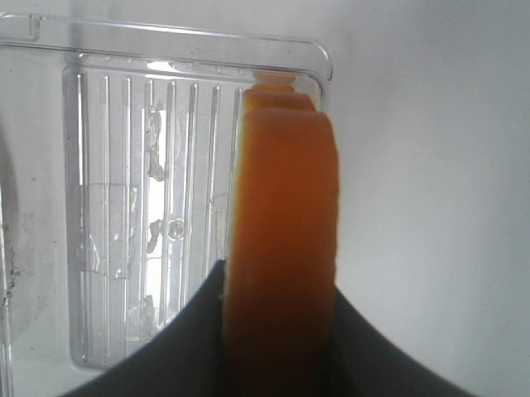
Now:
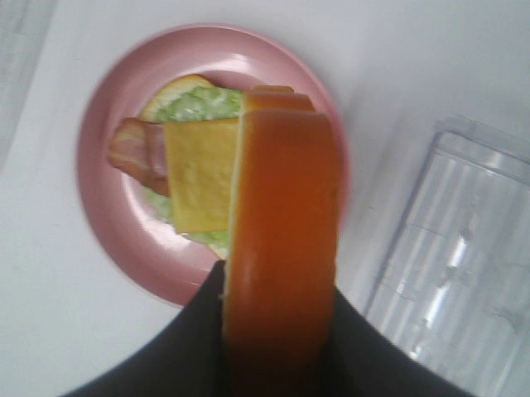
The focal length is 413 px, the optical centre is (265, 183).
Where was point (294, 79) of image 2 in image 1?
out of view
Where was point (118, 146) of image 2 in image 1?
out of view
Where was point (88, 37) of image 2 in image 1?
out of view
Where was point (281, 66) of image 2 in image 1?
out of view
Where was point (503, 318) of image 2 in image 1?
hidden
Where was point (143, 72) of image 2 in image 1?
out of view
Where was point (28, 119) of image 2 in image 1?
out of view
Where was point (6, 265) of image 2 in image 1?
out of view
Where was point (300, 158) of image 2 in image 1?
moved
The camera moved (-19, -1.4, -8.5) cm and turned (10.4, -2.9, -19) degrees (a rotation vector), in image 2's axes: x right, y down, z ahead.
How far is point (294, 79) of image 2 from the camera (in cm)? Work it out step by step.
Match in image 1: out of view, so can't triangulate
Depth ≈ 30.6 cm
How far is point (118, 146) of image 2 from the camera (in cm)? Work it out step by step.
Match in image 1: out of view, so can't triangulate
Depth ≈ 30.8 cm
